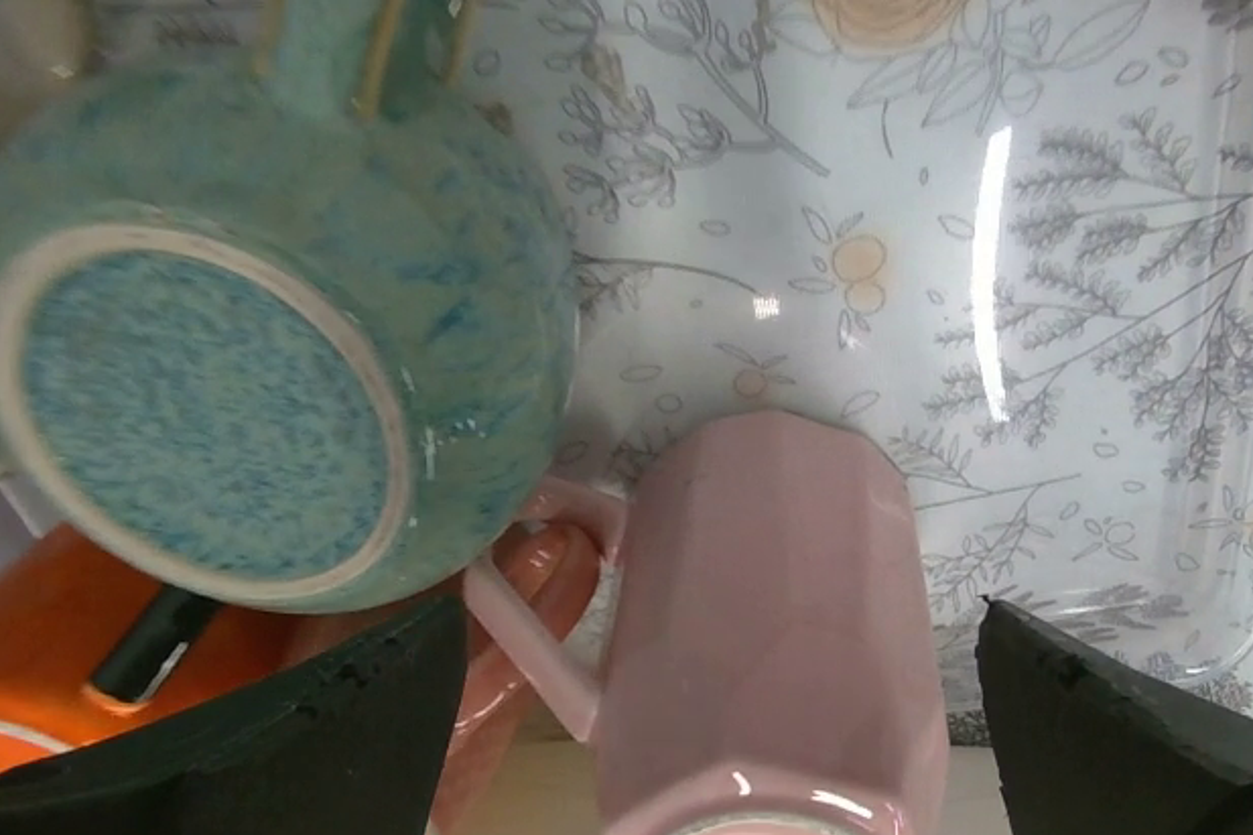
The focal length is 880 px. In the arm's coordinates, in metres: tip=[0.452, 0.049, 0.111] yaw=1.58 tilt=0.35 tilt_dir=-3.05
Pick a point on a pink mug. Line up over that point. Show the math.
Pink mug: pixel (756, 716)
Going straight down, the gripper lands at: (730, 385)
Error right in the image: about 0.008 m
Error up in the image: about -0.019 m
Image right, in the arm's axes = (cos(yaw), sin(yaw)) = (cos(1.58), sin(1.58)) = (-0.009, 1.000)
Image up, in the arm's axes = (-sin(yaw), cos(yaw)) = (-1.000, -0.009)
Move = error right * image right + error up * image up = 0.008 * (-0.009, 1.000) + (-0.019) * (-1.000, -0.009) = (0.019, 0.008) m
New position = tip + move = (0.452, 0.049) + (0.019, 0.008) = (0.471, 0.057) m
Length of the move = sqrt(0.019^2 + 0.008^2) = 0.021 m
Lined up before the move (within 0.02 m)? 0.021 >= 0.02, so no
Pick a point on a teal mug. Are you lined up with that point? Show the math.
Teal mug: pixel (271, 315)
Going straight down, the gripper lands at: (730, 385)
Error right in the image: about -0.069 m
Error up in the image: about 0.048 m
Image right, in the arm's axes = (cos(yaw), sin(yaw)) = (cos(1.58), sin(1.58)) = (-0.009, 1.000)
Image up, in the arm's axes = (-sin(yaw), cos(yaw)) = (-1.000, -0.009)
Move = error right * image right + error up * image up = -0.069 * (-0.009, 1.000) + 0.048 * (-1.000, -0.009) = (-0.047, -0.069) m
New position = tip + move = (0.452, 0.049) + (-0.047, -0.069) = (0.405, -0.020) m
Length of the move = sqrt((-0.047)^2 + (-0.069)^2) = 0.083 m
Lined up (within 0.02 m)? 0.083 >= 0.02, so no
